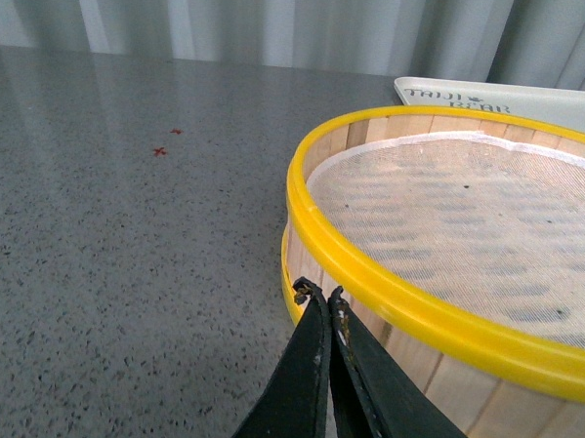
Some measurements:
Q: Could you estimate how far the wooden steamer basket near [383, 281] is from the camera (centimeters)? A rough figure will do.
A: Depth: 13 centimeters.
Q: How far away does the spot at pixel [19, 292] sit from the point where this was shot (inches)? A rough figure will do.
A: That's 8 inches.
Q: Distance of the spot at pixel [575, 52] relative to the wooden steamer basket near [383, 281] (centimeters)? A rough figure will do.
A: Close to 66 centimeters.
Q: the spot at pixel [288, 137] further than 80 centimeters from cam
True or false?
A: False.
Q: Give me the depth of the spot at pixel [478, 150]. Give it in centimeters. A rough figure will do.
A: About 29 centimeters from the camera.
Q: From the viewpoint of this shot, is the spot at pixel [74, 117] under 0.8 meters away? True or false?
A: True.
